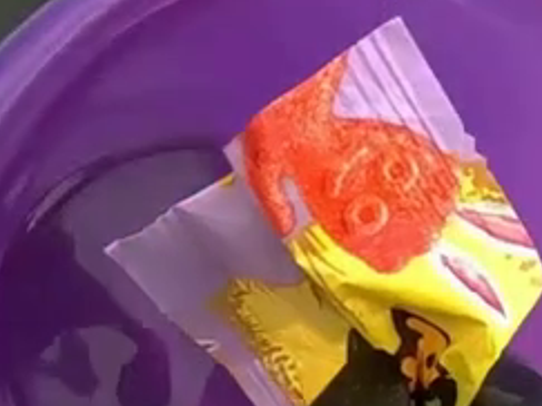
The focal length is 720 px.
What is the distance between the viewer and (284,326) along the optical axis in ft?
0.366

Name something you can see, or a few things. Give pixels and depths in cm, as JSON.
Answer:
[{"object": "yellow wrapper", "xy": [422, 384], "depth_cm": 8.8}, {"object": "yellow candy", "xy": [375, 230], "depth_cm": 9.2}]

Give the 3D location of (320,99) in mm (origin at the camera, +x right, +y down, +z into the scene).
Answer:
(7, -14, 98)

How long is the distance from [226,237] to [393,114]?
0.110 ft

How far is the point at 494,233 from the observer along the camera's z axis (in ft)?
0.299

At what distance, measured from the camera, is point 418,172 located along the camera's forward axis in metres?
0.093

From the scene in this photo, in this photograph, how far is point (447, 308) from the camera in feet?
0.285

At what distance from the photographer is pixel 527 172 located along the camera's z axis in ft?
0.496

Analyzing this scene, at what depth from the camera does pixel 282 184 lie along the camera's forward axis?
0.097 m

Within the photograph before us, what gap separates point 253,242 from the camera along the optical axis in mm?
111

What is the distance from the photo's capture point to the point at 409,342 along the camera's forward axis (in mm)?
90

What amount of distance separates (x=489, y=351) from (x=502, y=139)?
7.6cm

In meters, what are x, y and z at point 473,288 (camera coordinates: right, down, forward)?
(0.025, 0.011, 0.088)

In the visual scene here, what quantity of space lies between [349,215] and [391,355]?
19 mm
